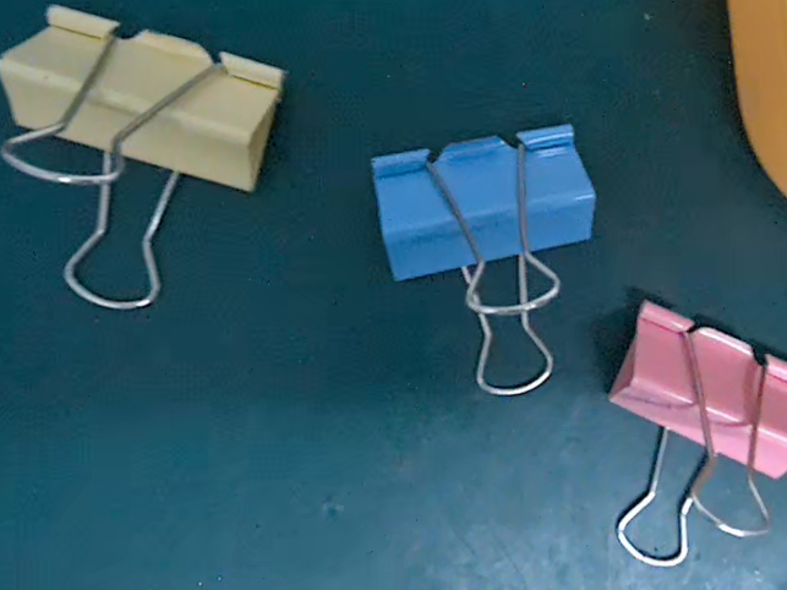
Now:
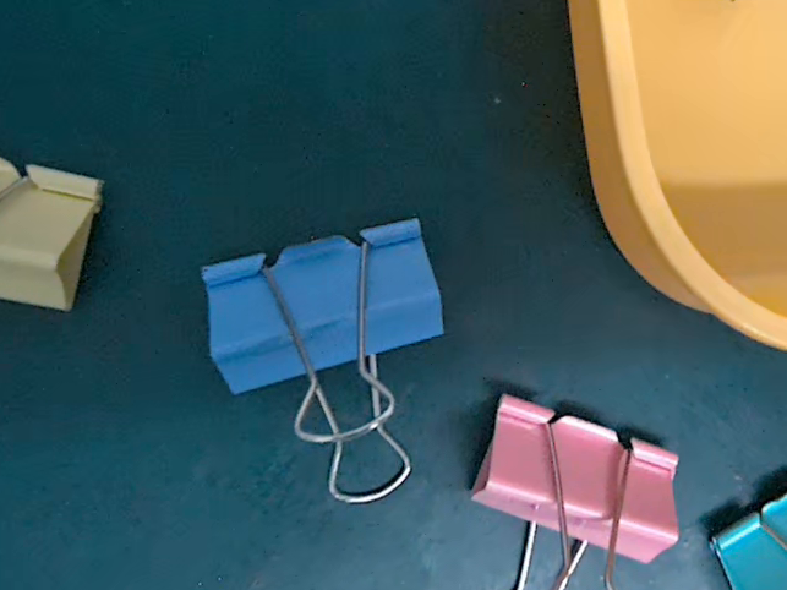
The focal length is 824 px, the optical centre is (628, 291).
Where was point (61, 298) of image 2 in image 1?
[246, 179]
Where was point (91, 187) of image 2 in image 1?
[275, 77]
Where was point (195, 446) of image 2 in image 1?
[357, 328]
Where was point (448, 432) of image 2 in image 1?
[589, 336]
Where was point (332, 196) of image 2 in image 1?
[491, 99]
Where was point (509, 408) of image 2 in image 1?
[651, 314]
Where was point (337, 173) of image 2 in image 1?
[496, 77]
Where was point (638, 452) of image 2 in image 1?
[772, 368]
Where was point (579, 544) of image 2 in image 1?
[709, 455]
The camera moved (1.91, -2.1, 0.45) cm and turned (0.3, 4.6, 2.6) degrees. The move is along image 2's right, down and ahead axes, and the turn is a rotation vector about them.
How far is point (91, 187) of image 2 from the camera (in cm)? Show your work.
In image 1: (275, 77)
Lens distortion: small, but non-square pixels can throw off triangulation
Estimated depth ≈ 18.5 cm
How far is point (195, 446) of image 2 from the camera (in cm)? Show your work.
In image 1: (357, 328)
Lens distortion: small, but non-square pixels can throw off triangulation
Estimated depth ≈ 19.4 cm
